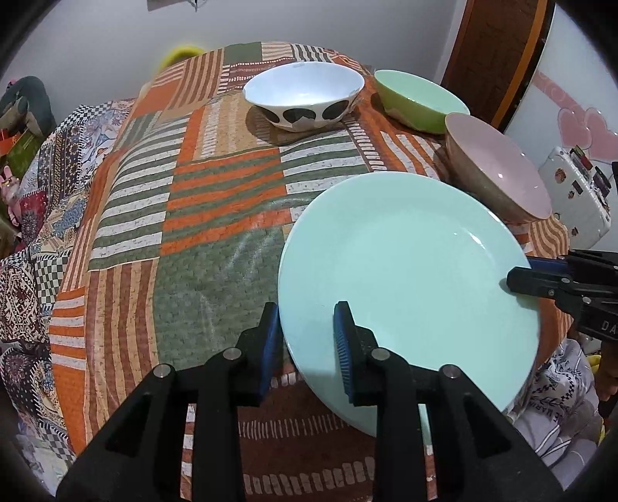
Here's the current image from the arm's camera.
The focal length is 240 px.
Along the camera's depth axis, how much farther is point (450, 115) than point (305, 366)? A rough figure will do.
Around 10 centimeters
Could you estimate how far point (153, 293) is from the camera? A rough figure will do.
Around 16 centimeters
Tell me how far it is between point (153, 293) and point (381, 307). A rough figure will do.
Around 17 centimeters
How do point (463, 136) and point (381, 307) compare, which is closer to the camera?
Point (381, 307)
